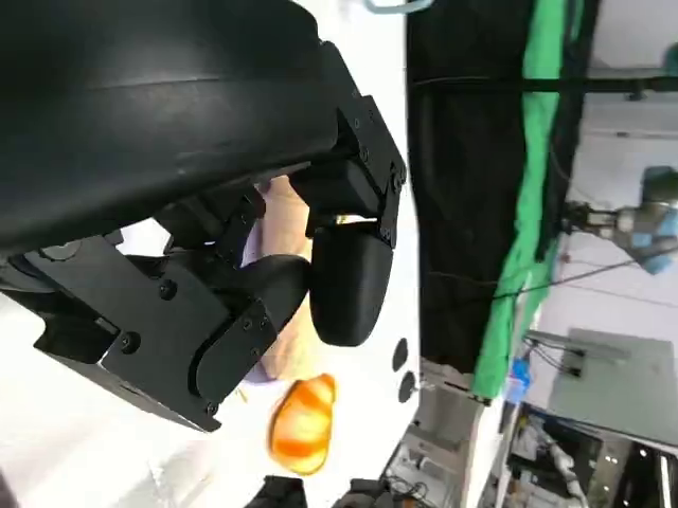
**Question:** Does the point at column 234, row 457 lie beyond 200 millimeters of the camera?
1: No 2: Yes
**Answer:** 2

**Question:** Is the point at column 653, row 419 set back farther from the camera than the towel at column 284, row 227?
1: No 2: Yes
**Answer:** 2

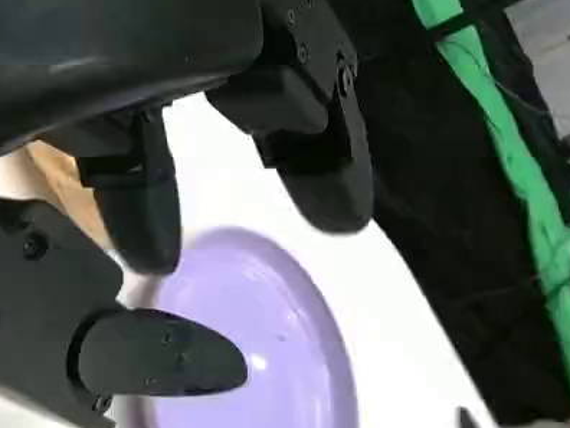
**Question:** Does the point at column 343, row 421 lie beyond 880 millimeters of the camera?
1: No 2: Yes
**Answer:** 1

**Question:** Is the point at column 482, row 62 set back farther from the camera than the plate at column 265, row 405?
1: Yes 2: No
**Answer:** 1

